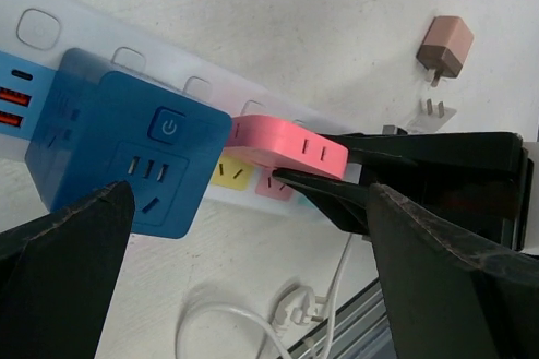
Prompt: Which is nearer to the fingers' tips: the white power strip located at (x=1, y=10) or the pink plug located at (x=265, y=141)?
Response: Of the white power strip located at (x=1, y=10) and the pink plug located at (x=265, y=141), the manipulator's fingertips sit nearer to the pink plug.

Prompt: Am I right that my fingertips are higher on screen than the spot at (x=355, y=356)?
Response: Yes.

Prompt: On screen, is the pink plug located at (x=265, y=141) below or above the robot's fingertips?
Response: The pink plug located at (x=265, y=141) appears above the robot's fingertips in the picture.

